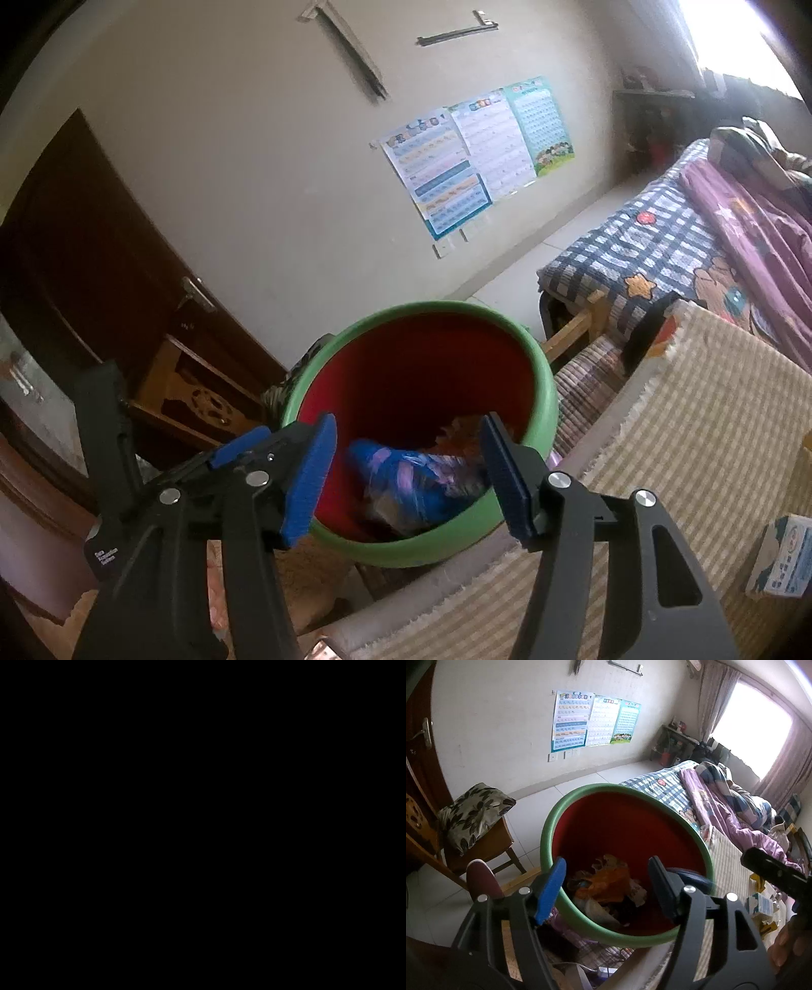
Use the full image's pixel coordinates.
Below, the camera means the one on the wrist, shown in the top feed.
depth at pixel (376, 298):
1.54 metres
camera-to-checked blanket at (635, 254) distance:
0.69 metres
estimated depth of pixel (378, 276):
1.48 metres
shallower of pixel (517, 239) and pixel (317, 302):
Pixel (317, 302)
pixel (318, 333) distance from viewpoint:
1.50 metres
Distance (the checked blanket at (635, 254), pixel (318, 333)):
1.37 metres
